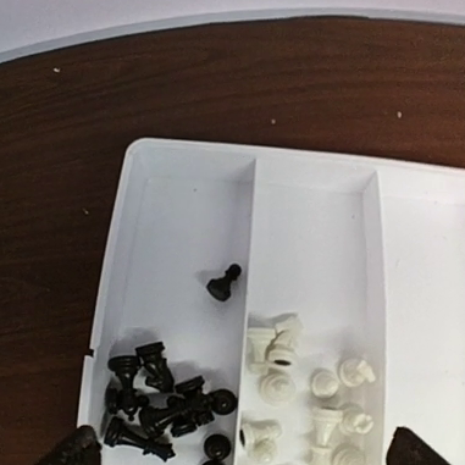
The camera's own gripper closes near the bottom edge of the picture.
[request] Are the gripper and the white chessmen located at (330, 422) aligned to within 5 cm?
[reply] no
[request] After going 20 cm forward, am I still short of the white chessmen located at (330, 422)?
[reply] no
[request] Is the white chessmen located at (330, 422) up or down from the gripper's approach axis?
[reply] down
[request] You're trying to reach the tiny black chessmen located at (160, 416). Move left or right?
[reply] left
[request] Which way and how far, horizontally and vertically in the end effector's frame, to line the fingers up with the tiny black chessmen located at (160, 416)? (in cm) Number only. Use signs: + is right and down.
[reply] (-4.7, 9.2)
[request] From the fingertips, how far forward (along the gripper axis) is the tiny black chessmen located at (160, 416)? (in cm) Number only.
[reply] 9.0
